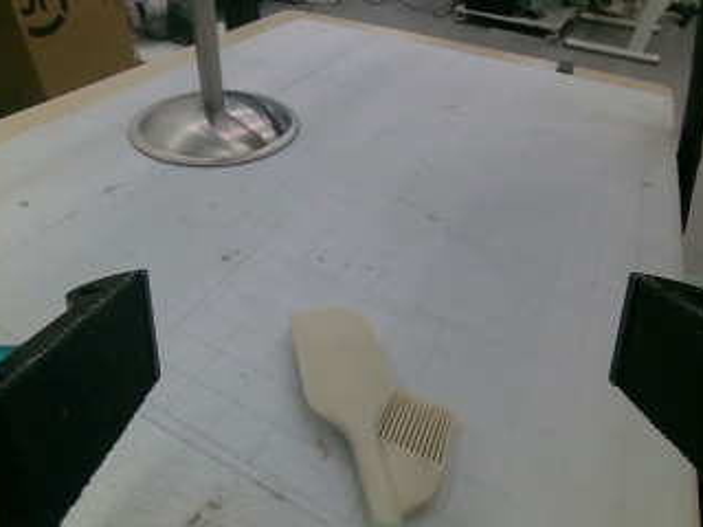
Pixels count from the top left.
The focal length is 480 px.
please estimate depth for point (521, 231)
~33.7 centimeters

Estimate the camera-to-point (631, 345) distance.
~8.9 centimeters

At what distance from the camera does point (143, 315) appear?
~8.9 centimeters

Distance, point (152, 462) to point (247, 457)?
~3.9 centimeters

